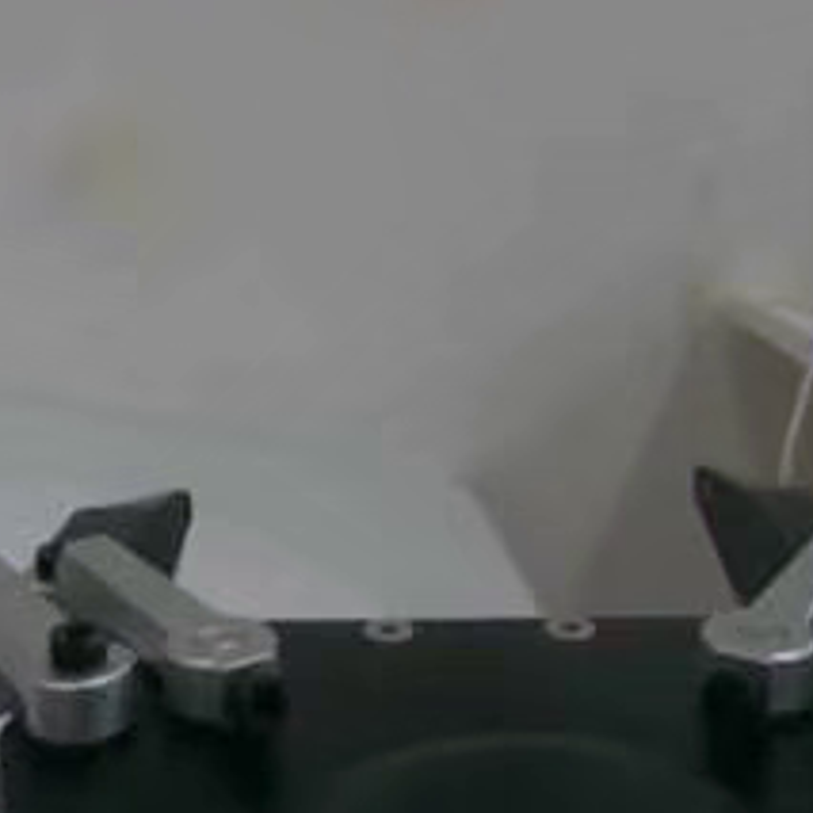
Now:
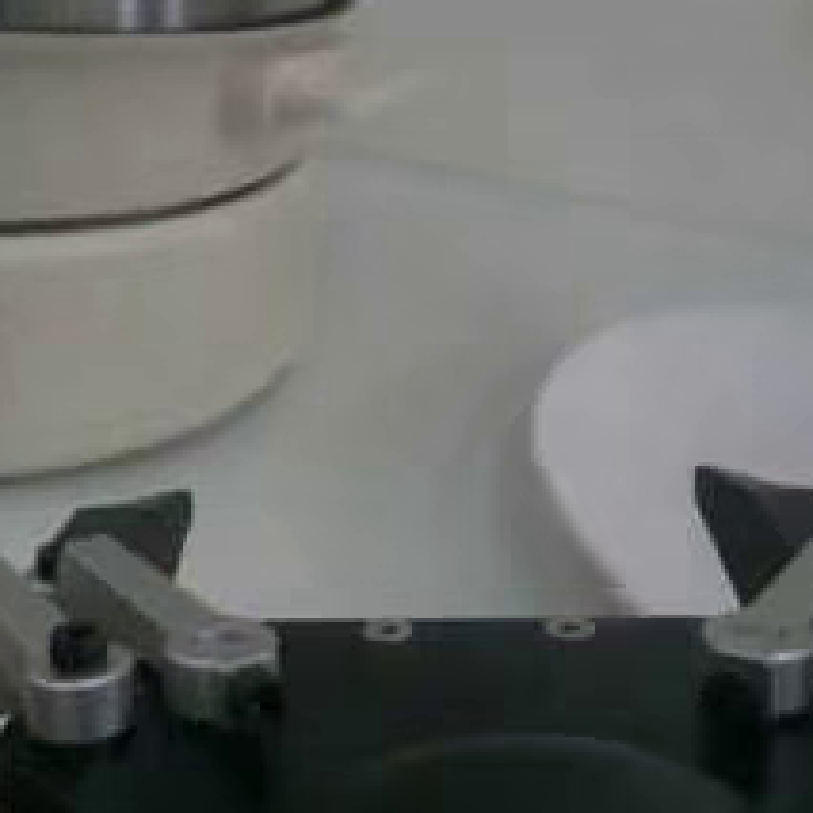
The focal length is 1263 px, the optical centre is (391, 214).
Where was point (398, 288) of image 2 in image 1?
out of view
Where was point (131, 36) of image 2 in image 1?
out of view
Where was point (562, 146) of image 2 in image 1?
out of view
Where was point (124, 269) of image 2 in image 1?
out of view
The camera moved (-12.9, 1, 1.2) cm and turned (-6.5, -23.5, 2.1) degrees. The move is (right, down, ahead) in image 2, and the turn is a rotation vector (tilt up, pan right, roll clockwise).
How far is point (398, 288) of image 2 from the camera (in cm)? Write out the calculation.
In image 1: out of view, so can't triangulate
Depth by eye: about 60.5 cm
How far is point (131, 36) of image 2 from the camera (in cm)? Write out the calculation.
In image 1: out of view, so can't triangulate
Depth by eye: about 35.9 cm
